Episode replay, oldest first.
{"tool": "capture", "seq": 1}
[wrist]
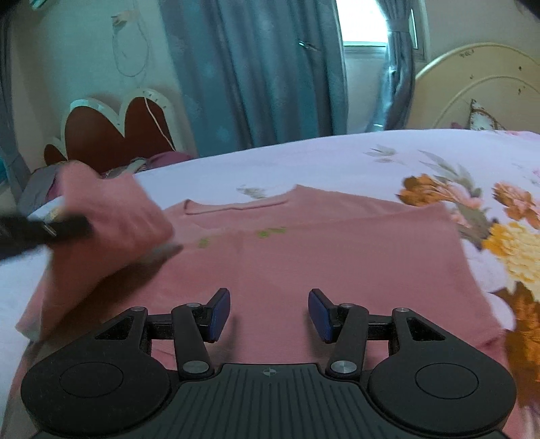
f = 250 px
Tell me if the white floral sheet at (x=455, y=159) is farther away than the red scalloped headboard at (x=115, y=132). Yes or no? No.
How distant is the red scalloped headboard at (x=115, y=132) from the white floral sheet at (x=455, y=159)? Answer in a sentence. The 3D distance between the white floral sheet at (x=455, y=159) and the red scalloped headboard at (x=115, y=132) comes to 165.6 centimetres.
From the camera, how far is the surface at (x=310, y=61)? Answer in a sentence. In this image, the depth of the surface at (x=310, y=61) is roughly 92.2 centimetres.
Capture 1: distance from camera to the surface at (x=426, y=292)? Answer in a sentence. The distance between the lens and the surface at (x=426, y=292) is 17.9 centimetres.
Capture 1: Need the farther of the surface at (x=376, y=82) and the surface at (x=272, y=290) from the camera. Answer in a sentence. Of the surface at (x=376, y=82) and the surface at (x=272, y=290), the one with the larger depth is the surface at (x=376, y=82).
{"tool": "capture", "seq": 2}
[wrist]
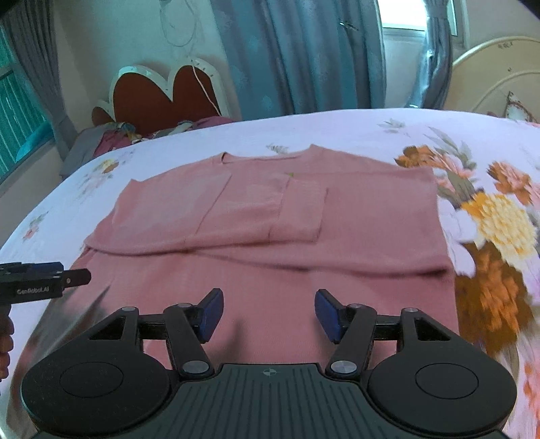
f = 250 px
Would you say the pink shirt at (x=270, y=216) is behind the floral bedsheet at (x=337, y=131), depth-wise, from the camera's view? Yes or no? No.
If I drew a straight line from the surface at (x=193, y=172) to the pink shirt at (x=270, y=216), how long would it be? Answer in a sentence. distance from the surface at (x=193, y=172) to the pink shirt at (x=270, y=216) is roughly 21.4 centimetres
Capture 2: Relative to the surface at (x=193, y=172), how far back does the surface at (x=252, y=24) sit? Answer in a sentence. The depth of the surface at (x=252, y=24) minus the depth of the surface at (x=193, y=172) comes out to 49.4 centimetres.
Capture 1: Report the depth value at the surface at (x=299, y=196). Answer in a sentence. The surface at (x=299, y=196) appears at a camera distance of 31.7 centimetres.
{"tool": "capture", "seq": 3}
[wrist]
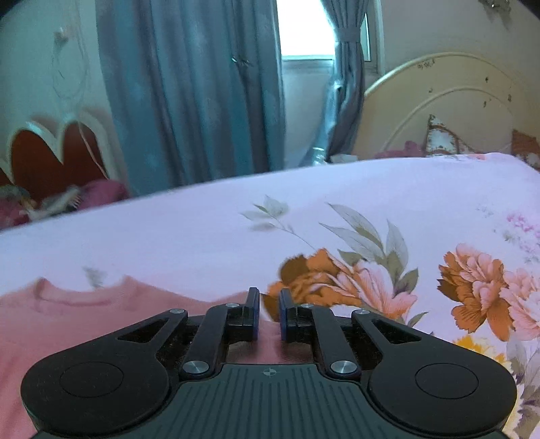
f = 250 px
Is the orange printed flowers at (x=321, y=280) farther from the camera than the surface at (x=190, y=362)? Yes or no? Yes.
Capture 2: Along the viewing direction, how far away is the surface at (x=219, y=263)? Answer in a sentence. By my estimate, the surface at (x=219, y=263) is 25.6 centimetres from the camera.
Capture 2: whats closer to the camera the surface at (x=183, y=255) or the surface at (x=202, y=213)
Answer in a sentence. Weighing the surface at (x=183, y=255) against the surface at (x=202, y=213) for camera distance, the nearer is the surface at (x=183, y=255).
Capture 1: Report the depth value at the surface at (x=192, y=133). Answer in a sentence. The camera sees the surface at (x=192, y=133) at a depth of 126.0 centimetres.
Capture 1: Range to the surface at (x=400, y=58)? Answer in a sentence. The image puts the surface at (x=400, y=58) at a depth of 83.4 centimetres.
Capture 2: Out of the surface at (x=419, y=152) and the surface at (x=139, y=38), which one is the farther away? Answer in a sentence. Ranking the surface at (x=419, y=152) and the surface at (x=139, y=38) by depth, the farther comes out as the surface at (x=139, y=38).
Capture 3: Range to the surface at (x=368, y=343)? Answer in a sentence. By my estimate, the surface at (x=368, y=343) is 7.0 centimetres from the camera.
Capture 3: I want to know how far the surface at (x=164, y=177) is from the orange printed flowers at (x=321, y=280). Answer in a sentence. The surface at (x=164, y=177) and the orange printed flowers at (x=321, y=280) sit about 109.1 centimetres from each other.
